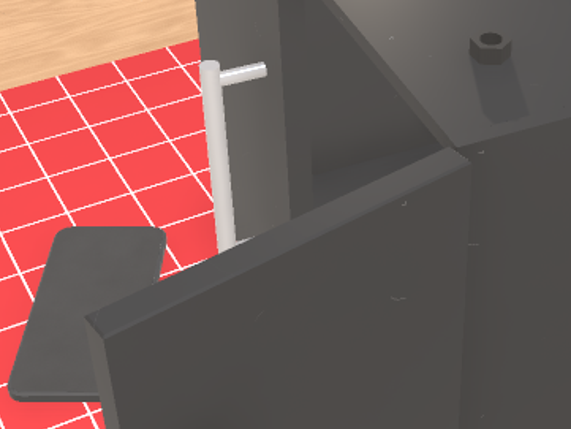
The camera's distance to the surface at 318,72 comes out to 87 cm.
Checking the surface at 355,159 against the surface at 219,56, the one with less depth is the surface at 219,56.
Of the surface at 0,288 and the surface at 570,350, nearest the camera position is the surface at 570,350.
The surface at 348,143 has a depth from the camera of 91 cm.
From where the picture was taken, the phone near 71,293 is about 83 cm away.
